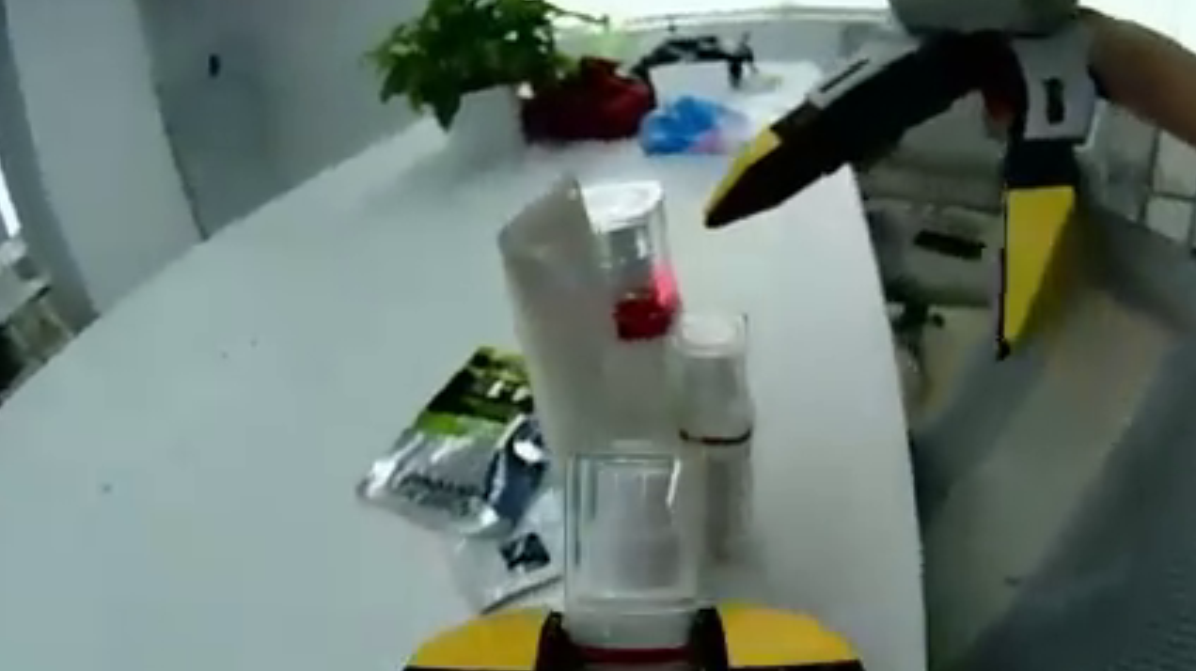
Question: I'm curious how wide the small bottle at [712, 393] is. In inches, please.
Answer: Somewhere near 1 in.

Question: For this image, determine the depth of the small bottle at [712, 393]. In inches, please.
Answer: 8 in or so.

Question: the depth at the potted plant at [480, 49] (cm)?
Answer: Around 81 cm.

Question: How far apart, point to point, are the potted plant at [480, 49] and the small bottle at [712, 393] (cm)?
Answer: About 81 cm.

